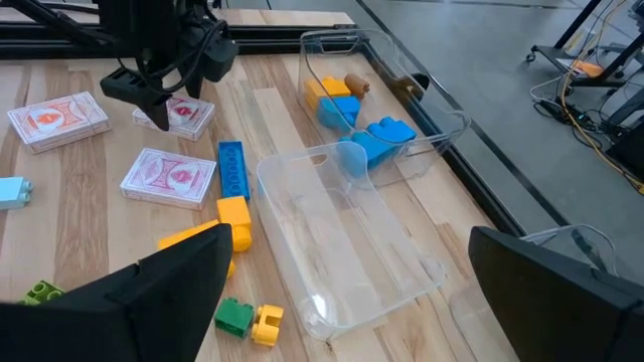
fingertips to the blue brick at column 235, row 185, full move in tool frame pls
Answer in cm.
In the end effector's own frame, reaching the blue brick at column 235, row 185 takes a move of 11.9 cm left, 9.3 cm down and 28.8 cm forward.
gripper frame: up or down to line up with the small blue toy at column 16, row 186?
In the gripper's own frame, the vertical direction toward the small blue toy at column 16, row 186 is down.
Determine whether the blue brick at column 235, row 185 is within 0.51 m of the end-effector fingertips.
yes
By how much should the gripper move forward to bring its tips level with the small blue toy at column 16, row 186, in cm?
The fingertips would come level with the small blue toy at column 16, row 186 after a forward move of 22.8 cm.
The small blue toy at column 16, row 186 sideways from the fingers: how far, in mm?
In the left-right direction, the small blue toy at column 16, row 186 is displaced from the claw by 338 mm left.
